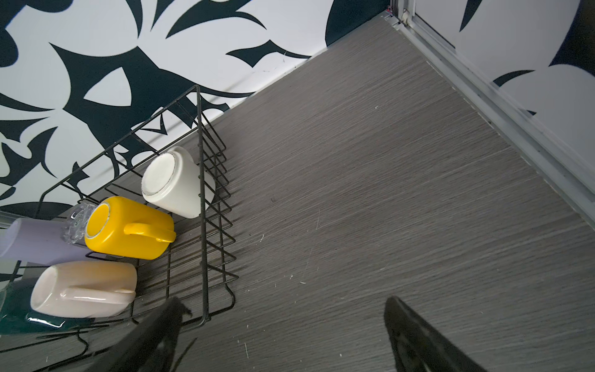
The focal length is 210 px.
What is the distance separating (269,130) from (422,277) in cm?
32.5

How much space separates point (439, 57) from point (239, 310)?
0.480 m

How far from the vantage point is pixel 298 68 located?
17.62 inches

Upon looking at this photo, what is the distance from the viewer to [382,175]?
11.28 inches

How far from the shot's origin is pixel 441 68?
318mm

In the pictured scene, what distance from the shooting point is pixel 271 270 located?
298 mm

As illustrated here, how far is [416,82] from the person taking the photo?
1.047 ft

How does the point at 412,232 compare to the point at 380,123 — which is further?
the point at 380,123

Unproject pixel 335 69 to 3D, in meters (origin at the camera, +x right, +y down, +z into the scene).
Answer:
(0.100, -0.215, 0.402)

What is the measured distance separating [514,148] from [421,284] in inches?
7.19

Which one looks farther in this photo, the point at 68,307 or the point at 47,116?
the point at 47,116

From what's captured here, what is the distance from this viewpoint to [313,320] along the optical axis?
0.829ft

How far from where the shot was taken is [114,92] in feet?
1.470

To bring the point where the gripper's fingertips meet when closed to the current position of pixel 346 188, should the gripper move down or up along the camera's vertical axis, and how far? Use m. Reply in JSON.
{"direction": "up", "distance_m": 0.049}

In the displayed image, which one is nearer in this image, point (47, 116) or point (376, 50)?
point (376, 50)

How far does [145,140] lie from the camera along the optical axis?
1.822 ft

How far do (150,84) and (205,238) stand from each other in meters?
0.404

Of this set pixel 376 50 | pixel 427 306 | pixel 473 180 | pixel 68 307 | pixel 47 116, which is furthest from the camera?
pixel 47 116

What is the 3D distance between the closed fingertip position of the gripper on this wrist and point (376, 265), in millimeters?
193

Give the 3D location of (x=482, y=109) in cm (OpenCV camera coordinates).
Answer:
(25.7, -9.4, 26.8)

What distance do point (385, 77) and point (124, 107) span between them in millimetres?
551

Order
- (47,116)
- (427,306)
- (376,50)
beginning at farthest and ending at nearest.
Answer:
(47,116), (376,50), (427,306)

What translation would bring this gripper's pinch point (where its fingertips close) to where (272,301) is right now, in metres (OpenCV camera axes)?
(-0.014, 0.094, 0.187)

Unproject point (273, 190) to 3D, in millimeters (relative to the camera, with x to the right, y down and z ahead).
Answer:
(-18, 4, 352)

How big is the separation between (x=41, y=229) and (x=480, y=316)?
2.046 ft

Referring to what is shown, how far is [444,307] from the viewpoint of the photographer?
209 mm

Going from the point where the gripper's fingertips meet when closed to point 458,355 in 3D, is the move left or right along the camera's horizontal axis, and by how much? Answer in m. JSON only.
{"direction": "right", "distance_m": 0.055}
